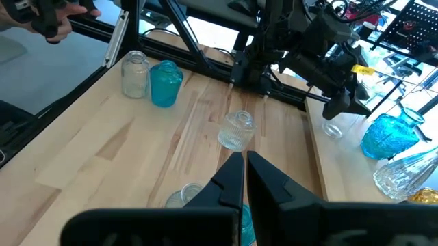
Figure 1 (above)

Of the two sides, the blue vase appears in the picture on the right.
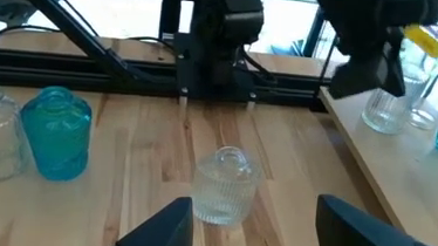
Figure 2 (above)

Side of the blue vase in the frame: left.
